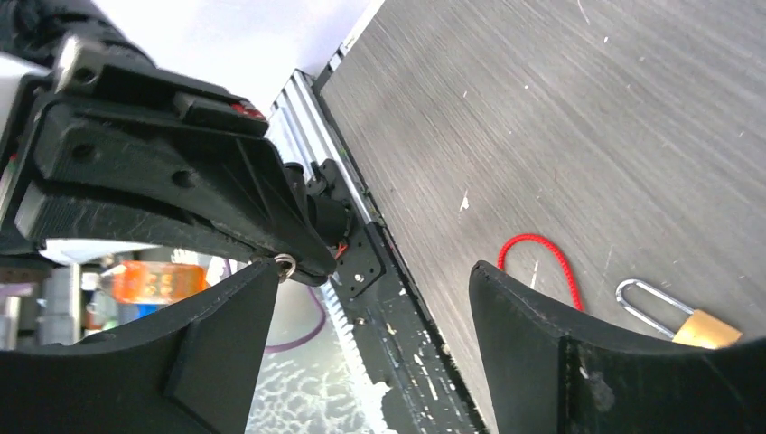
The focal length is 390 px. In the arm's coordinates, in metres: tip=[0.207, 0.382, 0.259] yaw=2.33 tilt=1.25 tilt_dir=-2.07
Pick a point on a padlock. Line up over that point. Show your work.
Padlock: pixel (703, 332)
Where the gripper would land: (572, 297)
Gap right in the image ≈ 0.082 m
Gap up in the image ≈ -0.027 m
Image right, in the arm's axes = (cos(yaw), sin(yaw)) = (cos(2.33), sin(2.33)) = (-0.688, 0.725)
Image up, in the arm's axes = (-sin(yaw), cos(yaw)) = (-0.725, -0.688)
Move = gap right × image right + gap up × image up = 0.082 × (-0.688, 0.725) + (-0.027) × (-0.725, -0.688) = (-0.037, 0.078) m
Goal = tip + move = (0.207, 0.382) + (-0.037, 0.078) = (0.170, 0.460) m
Distance to move = √((-0.037)² + 0.078²) = 0.086 m
Lined up already (within 0.02 m)? 0.086 ≥ 0.02, so no
